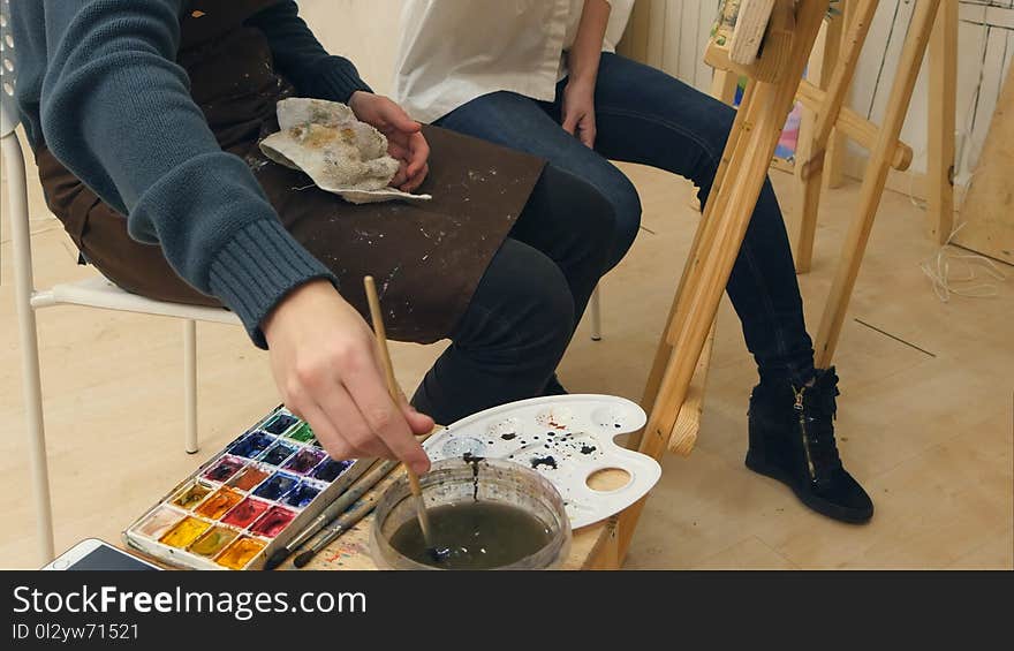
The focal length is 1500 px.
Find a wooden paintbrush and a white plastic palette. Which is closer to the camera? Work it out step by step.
Wooden paintbrush: at (395, 398), depth ≈ 92.2 cm
White plastic palette: at (559, 447), depth ≈ 114.2 cm
Compare the depths: 92.2 < 114.2
Closer: wooden paintbrush
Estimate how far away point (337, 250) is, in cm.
120.4
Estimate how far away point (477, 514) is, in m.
1.041
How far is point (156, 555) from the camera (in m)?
1.065
